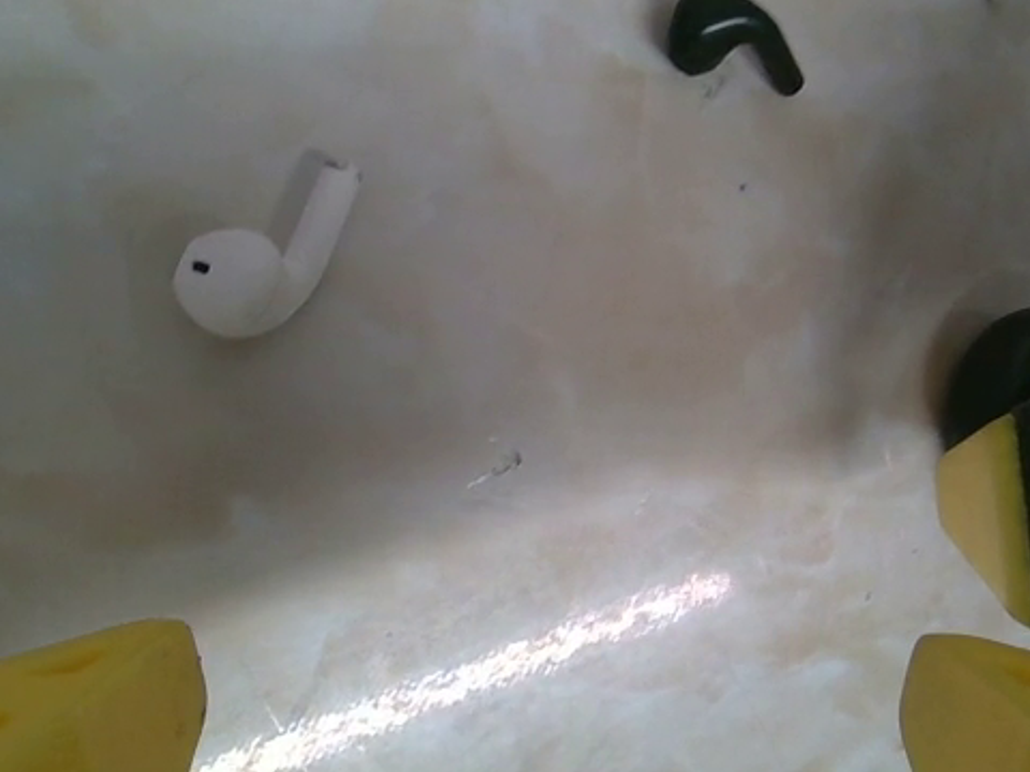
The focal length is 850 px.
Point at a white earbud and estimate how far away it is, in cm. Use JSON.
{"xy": [241, 290], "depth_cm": 12.5}
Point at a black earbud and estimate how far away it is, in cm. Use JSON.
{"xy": [717, 22], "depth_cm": 15.2}
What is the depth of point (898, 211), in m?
0.19
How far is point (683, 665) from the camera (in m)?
0.17
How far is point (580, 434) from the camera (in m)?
0.15
